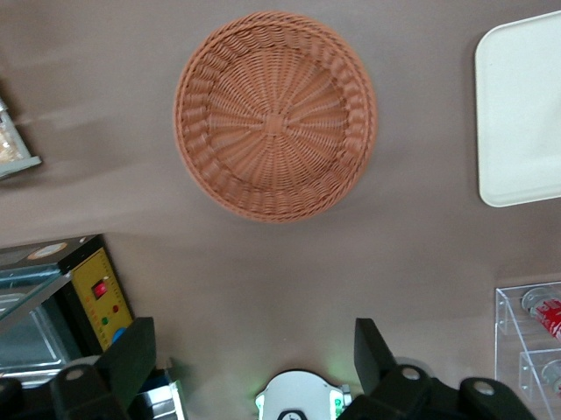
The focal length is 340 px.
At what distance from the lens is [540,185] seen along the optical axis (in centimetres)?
53.3

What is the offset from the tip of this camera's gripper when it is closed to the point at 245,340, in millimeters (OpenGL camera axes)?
(-64, -206, -531)

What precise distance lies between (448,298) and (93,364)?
63.4 centimetres

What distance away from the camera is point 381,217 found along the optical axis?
57.6 centimetres

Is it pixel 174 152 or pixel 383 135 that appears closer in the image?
pixel 383 135

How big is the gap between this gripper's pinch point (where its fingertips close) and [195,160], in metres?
0.40

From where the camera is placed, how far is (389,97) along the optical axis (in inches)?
19.99

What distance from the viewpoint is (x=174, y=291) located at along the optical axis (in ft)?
2.19

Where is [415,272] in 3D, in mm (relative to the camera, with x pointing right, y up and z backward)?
(238, -104, -607)

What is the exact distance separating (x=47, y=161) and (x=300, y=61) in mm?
469

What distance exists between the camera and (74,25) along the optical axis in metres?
0.51

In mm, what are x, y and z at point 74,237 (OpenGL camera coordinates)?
(-397, -44, -643)

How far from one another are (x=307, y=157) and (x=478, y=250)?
337 millimetres

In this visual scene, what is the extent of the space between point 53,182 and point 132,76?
9.88 inches

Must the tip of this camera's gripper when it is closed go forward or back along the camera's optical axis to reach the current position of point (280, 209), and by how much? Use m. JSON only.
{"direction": "forward", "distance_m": 0.377}

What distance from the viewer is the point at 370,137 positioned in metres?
0.48

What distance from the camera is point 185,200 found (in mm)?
597

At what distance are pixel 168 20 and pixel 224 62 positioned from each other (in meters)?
0.11

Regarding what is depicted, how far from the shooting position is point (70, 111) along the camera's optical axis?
0.56 meters

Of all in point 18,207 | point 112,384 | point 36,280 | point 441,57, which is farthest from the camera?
point 18,207

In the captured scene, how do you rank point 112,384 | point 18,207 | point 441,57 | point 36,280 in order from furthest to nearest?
point 18,207
point 36,280
point 441,57
point 112,384

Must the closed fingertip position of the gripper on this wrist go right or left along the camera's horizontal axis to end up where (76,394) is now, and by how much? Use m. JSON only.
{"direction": "left", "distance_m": 0.046}

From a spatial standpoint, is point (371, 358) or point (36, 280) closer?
point (371, 358)

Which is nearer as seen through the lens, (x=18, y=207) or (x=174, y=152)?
(x=174, y=152)

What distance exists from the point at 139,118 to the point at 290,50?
266 mm

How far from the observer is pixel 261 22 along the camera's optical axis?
43.7 cm

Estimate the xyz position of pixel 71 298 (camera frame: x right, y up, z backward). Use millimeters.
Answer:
(-339, -135, -541)
